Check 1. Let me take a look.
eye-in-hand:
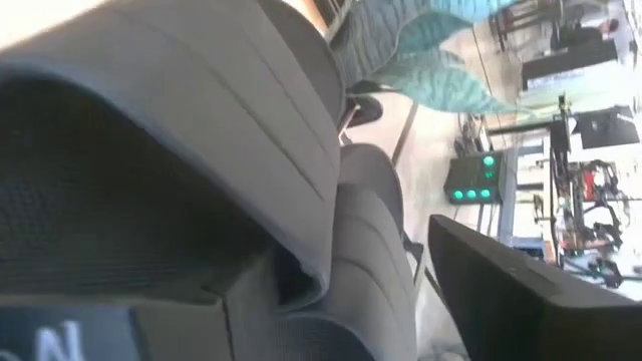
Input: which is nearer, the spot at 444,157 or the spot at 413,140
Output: the spot at 413,140
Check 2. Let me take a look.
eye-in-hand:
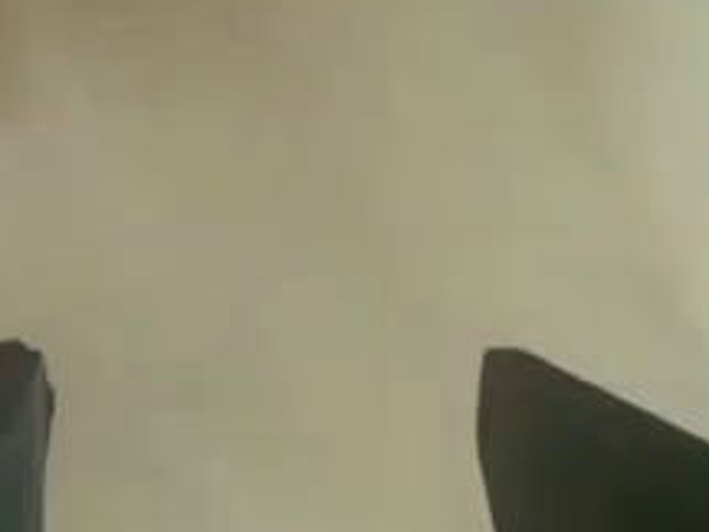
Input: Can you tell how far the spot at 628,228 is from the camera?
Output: about 23 cm
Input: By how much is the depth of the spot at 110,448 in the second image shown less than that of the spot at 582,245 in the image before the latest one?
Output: 294 cm
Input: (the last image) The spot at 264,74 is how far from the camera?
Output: about 20 cm
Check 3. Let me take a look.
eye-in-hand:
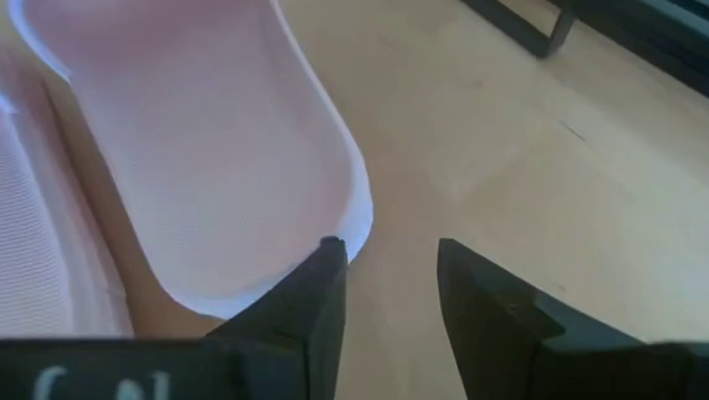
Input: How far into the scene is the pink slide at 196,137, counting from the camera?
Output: about 16 cm
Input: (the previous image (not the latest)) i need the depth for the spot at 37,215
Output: about 19 cm
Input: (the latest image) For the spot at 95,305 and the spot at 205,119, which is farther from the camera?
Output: the spot at 205,119
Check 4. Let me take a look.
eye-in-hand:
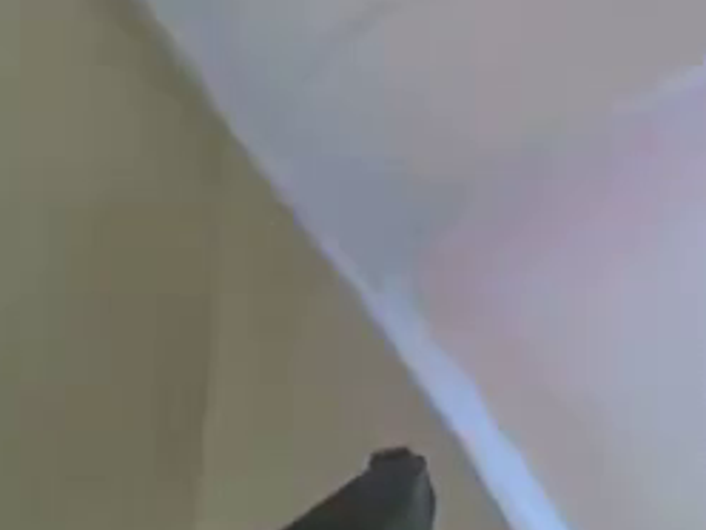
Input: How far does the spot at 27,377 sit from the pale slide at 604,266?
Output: about 10 cm
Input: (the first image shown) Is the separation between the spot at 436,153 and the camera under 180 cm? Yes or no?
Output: no
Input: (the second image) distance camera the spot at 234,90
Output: about 20 cm
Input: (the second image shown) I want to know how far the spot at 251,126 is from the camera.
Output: about 20 cm
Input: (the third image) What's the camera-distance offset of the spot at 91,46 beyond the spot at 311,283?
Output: about 10 cm
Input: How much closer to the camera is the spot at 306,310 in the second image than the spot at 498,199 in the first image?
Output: 296 cm
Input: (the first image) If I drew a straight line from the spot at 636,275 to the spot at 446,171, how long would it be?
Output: about 197 cm
